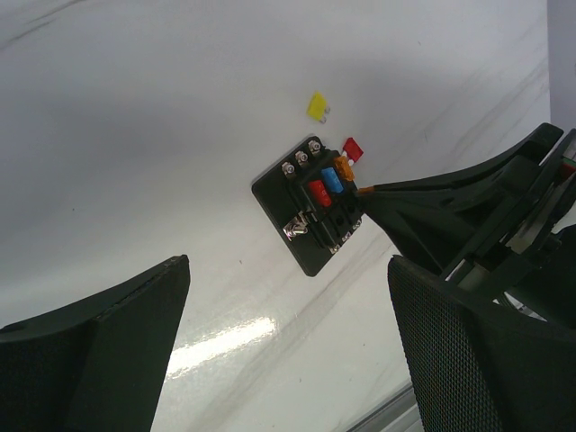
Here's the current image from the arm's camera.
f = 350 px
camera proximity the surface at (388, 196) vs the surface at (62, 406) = surface at (62, 406)
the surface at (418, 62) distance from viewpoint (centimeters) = 34.8
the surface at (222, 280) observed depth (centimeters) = 23.0
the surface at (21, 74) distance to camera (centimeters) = 16.6
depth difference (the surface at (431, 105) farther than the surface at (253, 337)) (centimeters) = 11.9
